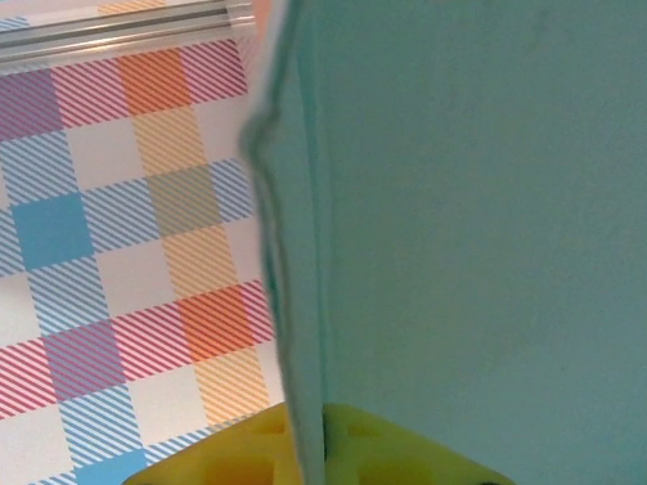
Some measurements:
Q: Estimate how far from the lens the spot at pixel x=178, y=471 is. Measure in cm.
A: 6.7
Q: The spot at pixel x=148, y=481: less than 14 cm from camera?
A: Yes
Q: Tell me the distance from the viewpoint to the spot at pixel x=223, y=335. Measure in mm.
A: 689
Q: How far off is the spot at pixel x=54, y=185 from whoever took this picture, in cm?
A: 65.8
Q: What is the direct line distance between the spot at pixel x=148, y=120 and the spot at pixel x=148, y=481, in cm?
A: 69.7
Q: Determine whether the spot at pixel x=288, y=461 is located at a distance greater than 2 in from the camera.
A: Yes
